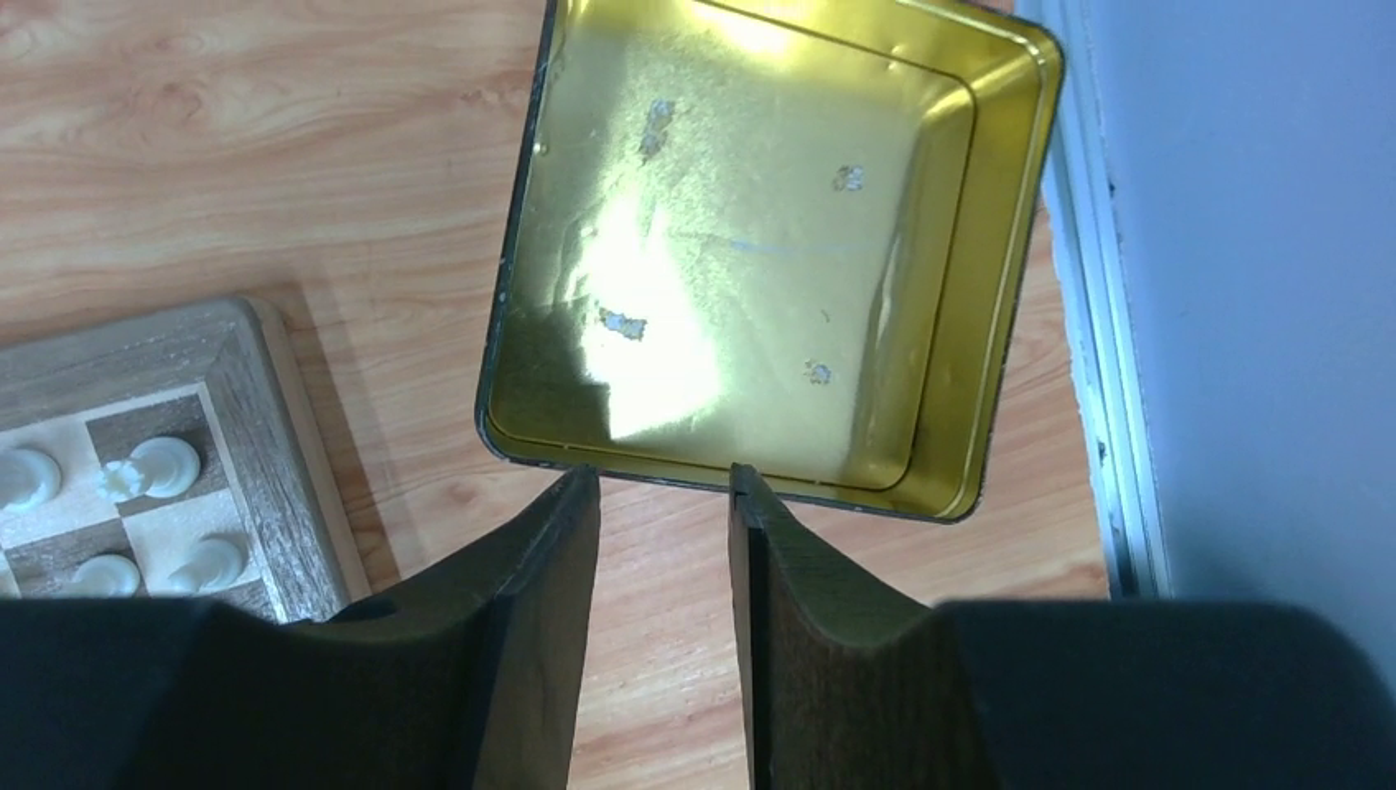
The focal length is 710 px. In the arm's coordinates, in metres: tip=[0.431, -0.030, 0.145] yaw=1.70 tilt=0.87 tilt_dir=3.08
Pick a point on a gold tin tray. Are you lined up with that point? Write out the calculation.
Gold tin tray: pixel (782, 157)
Spot straight below the gripper: (606, 437)
Error right in the picture ≈ 0.067 m
Error up in the picture ≈ 0.107 m
Picture right, in the arm's axes = (cos(yaw), sin(yaw)) = (cos(1.70), sin(1.70)) = (-0.129, 0.992)
Picture up, in the arm's axes = (-sin(yaw), cos(yaw)) = (-0.992, -0.129)
Move = error right * picture right + error up * picture up = 0.067 * (-0.129, 0.992) + 0.107 * (-0.992, -0.129) = (-0.115, 0.053) m
Goal = tip + move = (0.431, -0.030) + (-0.115, 0.053) = (0.316, 0.023) m
Length of the move = sqrt((-0.115)^2 + 0.053^2) = 0.127 m
Lined up (within 0.02 m)? 0.127 >= 0.02, so no
